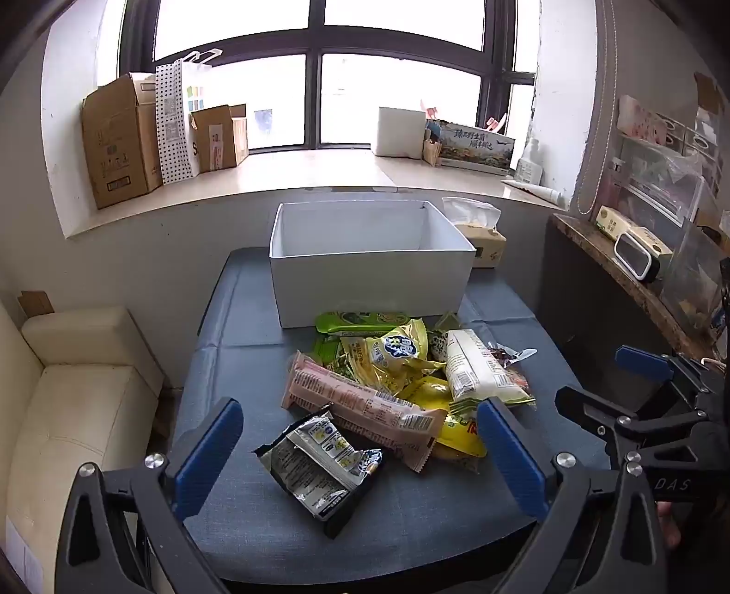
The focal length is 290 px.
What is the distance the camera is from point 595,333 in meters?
1.033

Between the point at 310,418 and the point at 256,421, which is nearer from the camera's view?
the point at 310,418

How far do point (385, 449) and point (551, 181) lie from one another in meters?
0.913

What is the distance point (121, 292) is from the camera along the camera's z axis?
22.88 inches

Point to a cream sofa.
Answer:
(76,404)

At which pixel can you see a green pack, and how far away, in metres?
[362,321], 0.384 metres

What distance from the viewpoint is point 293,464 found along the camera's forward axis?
219 millimetres

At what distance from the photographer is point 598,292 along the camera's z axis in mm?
916

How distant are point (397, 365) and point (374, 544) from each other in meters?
0.190

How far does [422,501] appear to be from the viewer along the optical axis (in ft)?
0.743

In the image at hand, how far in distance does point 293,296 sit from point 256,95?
3.093ft

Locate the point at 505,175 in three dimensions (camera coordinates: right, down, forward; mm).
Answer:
(521, -461, 899)

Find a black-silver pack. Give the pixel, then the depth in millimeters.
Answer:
(321, 464), 215 millimeters

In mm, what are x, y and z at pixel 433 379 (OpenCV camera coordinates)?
(84, 100, 331)

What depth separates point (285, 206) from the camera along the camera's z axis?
0.497m

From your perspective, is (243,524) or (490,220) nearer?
(243,524)

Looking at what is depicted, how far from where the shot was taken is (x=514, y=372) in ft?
1.097

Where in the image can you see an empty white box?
[372,265]

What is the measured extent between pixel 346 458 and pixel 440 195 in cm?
56.9

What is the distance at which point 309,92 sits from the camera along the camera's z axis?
2.754 ft

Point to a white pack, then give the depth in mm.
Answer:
[480, 367], 257 mm

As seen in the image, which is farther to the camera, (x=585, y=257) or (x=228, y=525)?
(x=585, y=257)

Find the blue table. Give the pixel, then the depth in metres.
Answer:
(256, 362), 0.355 metres
